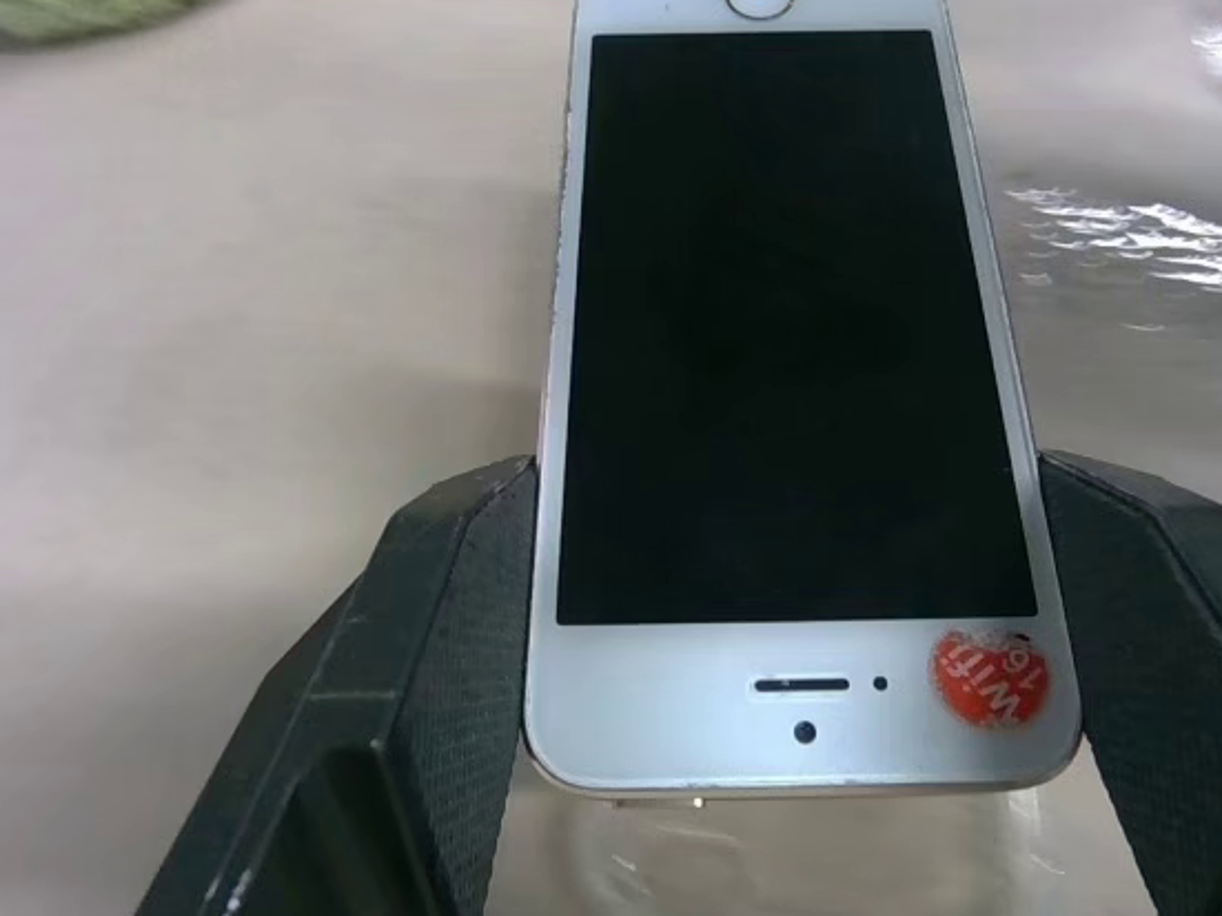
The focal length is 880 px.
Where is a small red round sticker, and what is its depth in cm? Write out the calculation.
Pixel: (990, 679)
Edges: (934, 678), (1049, 682)
Span in pixels = √((1049 - 934)² + (682 - 678)²) = 115 px
Real span ≈ 1.2 cm
Depth = focal length × real span / span in pixels = 880 × 1.2 / 115 = 9.2 cm
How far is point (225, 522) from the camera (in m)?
0.138
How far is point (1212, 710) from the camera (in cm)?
6.5
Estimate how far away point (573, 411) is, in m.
0.107
